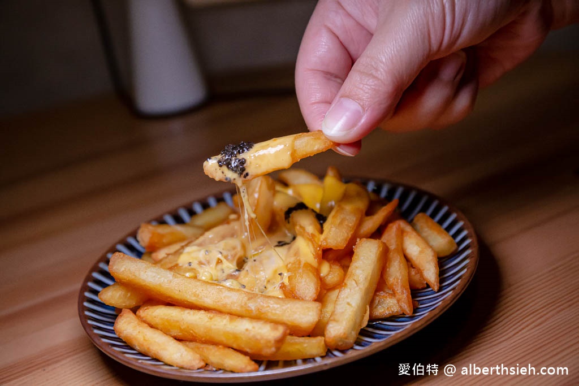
A gripper closing on the golden crispy fry near 213,295 needs an opening of about 1.2 cm.
Of the plate of cheese fries near 278,270 and the golden crispy fry near 213,295, the bigger one in real life is the plate of cheese fries.
